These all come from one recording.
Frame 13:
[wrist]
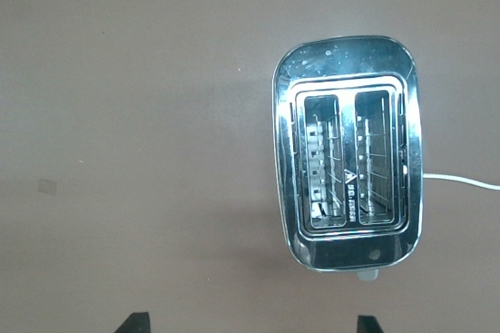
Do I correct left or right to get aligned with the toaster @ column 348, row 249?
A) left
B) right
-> B
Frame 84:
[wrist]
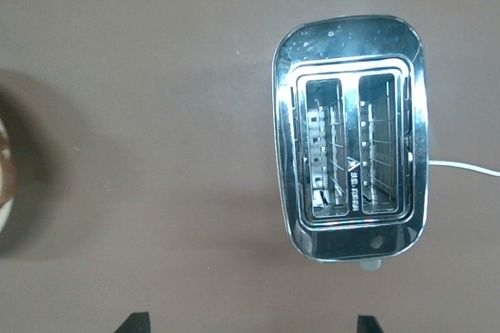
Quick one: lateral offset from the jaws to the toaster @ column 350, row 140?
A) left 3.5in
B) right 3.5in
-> B
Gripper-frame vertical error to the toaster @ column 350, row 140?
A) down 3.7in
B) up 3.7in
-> B
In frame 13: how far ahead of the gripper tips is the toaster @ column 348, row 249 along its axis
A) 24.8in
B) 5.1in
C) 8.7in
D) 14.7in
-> C
